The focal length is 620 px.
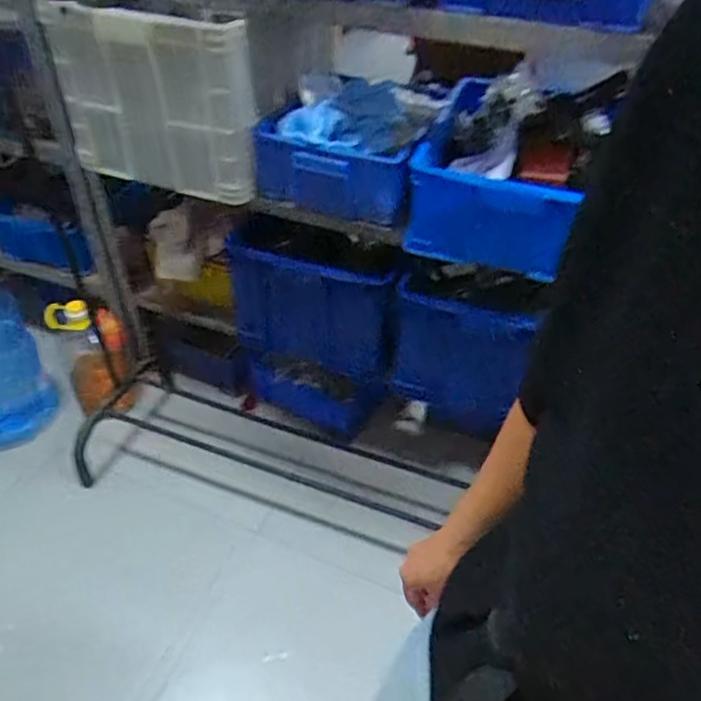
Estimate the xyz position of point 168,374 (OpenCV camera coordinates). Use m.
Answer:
(-0.481, 0.062, 1.635)

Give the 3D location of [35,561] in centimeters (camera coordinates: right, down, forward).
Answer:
(-72.6, 48.6, 142.3)

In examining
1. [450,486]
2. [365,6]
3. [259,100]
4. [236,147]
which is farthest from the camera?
[450,486]

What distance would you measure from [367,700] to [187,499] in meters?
0.585

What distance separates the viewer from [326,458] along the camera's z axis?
1.441 metres

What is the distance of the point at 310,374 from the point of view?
1.536 m

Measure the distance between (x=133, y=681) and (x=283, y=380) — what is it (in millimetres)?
724

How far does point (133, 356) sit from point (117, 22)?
857 millimetres

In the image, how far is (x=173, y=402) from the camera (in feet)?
5.296

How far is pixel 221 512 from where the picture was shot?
140.2 cm

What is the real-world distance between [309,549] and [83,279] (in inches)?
36.19

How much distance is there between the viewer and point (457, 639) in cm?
38.9

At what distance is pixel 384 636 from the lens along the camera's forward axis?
1.292m

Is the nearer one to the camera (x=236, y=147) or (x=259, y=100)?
(x=236, y=147)

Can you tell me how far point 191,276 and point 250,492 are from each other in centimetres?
53.0

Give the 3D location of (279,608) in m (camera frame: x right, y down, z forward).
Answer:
(-0.150, 0.548, 1.313)

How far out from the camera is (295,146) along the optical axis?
1118 millimetres

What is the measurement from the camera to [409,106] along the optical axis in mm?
1249

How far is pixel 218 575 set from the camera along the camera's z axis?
1340 millimetres

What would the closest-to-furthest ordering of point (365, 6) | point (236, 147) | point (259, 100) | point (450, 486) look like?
point (365, 6)
point (236, 147)
point (259, 100)
point (450, 486)

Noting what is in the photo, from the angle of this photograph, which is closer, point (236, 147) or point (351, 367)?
point (236, 147)

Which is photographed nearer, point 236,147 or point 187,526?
point 236,147

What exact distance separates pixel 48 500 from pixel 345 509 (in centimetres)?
81.4
